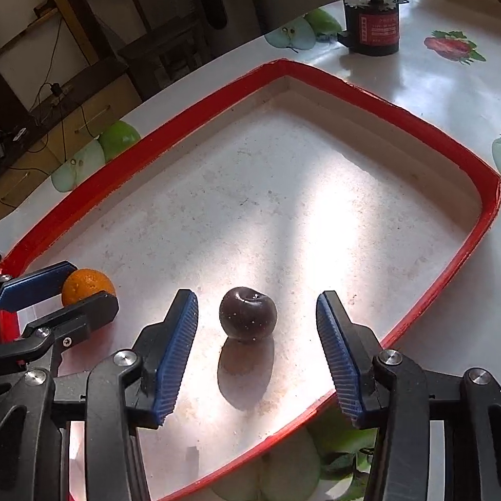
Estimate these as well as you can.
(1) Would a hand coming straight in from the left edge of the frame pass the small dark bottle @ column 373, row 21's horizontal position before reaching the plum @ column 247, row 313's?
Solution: no
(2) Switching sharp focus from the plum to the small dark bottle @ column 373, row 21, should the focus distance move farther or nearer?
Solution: farther
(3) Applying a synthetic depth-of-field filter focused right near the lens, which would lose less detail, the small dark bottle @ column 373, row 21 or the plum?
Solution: the plum
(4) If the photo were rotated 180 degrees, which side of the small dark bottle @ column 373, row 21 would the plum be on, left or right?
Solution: right
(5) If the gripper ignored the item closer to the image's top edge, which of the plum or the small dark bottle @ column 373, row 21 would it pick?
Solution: the plum
